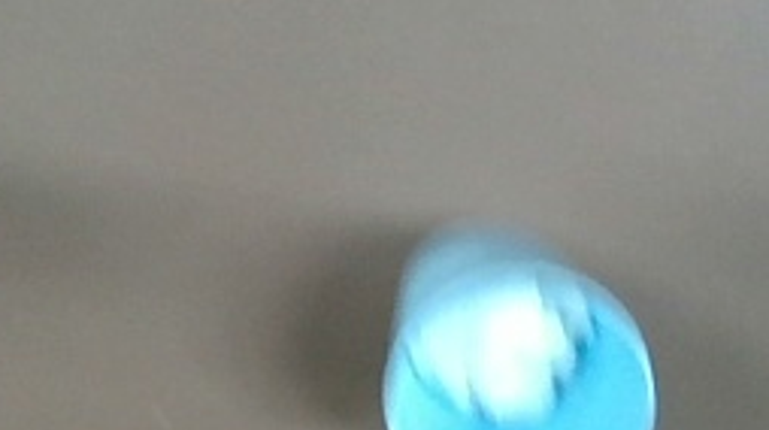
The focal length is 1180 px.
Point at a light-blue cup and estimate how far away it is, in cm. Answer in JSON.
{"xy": [519, 389], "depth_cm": 38.5}
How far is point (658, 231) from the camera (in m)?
0.409
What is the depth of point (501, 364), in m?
0.383
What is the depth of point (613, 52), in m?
0.397
